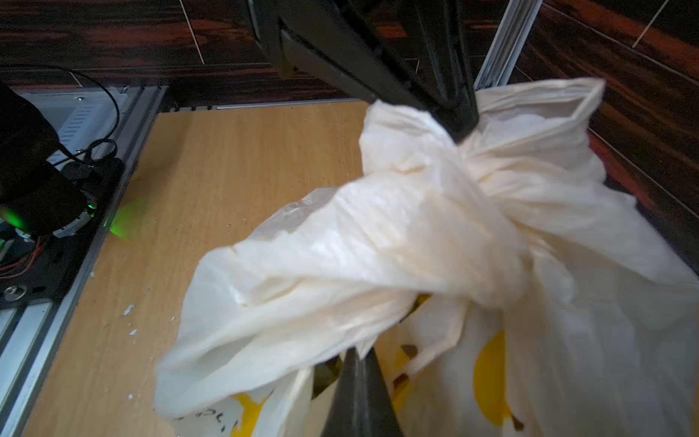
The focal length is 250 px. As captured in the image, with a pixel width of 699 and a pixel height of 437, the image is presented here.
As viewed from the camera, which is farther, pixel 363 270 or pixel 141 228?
pixel 141 228

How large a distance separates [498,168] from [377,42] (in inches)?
2.25

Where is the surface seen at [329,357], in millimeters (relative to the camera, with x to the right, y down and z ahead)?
(-7, 42, 82)

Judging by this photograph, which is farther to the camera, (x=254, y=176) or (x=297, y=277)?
(x=254, y=176)

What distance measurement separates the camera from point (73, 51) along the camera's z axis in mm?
456

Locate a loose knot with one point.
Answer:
(491, 195)

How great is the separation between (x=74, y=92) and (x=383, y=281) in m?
0.72

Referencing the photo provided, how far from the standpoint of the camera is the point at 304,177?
15.41 inches

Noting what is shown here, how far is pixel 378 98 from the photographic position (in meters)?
0.10

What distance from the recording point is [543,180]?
0.08 m

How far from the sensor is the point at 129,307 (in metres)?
0.27

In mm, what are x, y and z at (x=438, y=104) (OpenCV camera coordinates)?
(32, -39, 91)

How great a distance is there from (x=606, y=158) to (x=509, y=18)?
1.093 ft

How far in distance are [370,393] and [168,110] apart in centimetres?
61.8

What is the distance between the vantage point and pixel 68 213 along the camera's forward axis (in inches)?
11.54

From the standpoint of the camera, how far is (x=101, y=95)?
485 mm

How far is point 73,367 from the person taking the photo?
9.34 inches

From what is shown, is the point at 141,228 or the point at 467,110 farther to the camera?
the point at 141,228
